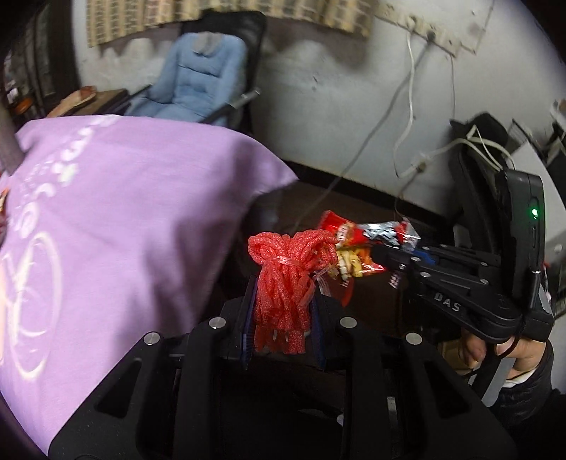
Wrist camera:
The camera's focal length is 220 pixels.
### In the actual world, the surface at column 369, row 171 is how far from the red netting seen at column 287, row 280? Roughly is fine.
1090 millimeters.

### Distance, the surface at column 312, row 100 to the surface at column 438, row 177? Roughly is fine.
745 millimeters.

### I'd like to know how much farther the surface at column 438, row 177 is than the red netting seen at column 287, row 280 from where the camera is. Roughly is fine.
808 millimeters.

